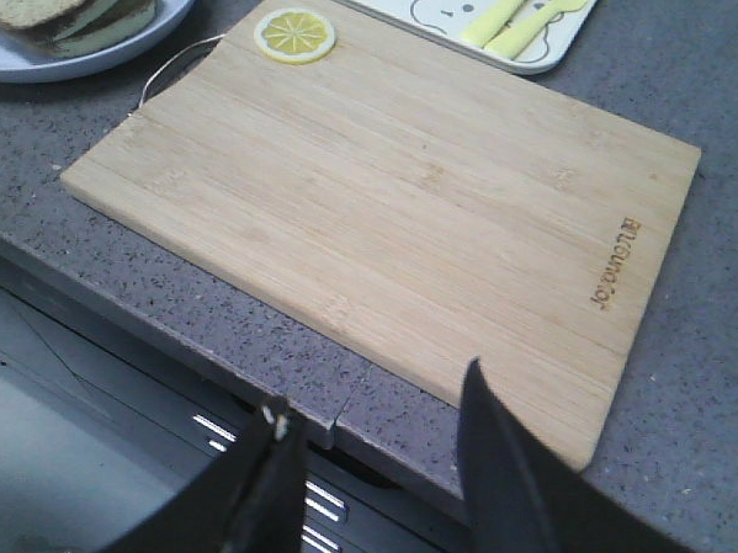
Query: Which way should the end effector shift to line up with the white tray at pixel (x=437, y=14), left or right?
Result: Right
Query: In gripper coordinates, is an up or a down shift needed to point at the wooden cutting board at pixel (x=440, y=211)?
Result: Down
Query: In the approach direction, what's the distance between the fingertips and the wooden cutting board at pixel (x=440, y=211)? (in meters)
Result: 0.255 meters
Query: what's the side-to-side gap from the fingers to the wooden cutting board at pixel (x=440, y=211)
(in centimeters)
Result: 3.9 centimeters right
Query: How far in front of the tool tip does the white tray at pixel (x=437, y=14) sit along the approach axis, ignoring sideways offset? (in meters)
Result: 0.428 meters
